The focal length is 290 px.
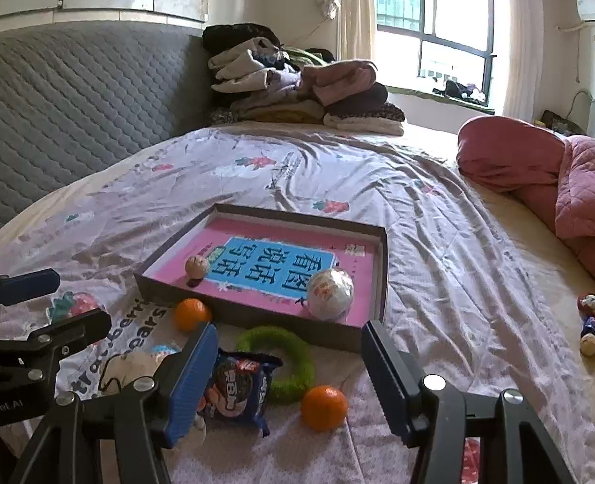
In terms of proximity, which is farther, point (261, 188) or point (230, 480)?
point (261, 188)

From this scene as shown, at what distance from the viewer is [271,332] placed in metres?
0.268

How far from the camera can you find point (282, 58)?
1.408 metres

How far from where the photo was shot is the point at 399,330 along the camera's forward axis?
298 mm

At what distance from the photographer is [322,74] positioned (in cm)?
119.5

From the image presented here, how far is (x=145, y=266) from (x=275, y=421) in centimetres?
25.8

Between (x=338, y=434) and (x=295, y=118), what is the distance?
1.366 m

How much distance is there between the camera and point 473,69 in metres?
2.555

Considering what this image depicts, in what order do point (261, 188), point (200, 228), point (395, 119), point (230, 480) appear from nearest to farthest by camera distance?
point (230, 480), point (200, 228), point (261, 188), point (395, 119)

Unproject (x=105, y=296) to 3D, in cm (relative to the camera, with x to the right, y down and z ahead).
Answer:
(-26.3, 7.2, 32.6)

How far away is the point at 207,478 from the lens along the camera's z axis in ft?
0.527

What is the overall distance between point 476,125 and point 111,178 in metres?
1.143

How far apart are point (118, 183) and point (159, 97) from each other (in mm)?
626

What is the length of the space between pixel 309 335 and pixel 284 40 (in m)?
3.014

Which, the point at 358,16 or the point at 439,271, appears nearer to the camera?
the point at 439,271

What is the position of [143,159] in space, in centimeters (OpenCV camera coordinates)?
(-49.7, -27.4, 81.3)

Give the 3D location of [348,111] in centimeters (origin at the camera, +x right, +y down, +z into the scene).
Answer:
(23.7, -61.0, 123.2)

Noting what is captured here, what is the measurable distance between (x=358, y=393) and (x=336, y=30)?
2.950 metres

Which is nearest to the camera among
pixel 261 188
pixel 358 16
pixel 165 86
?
pixel 261 188

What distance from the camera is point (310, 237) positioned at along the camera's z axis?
0.465 m

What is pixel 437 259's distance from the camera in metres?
0.410

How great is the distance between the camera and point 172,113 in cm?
112.7

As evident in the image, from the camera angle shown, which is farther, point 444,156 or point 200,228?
point 444,156
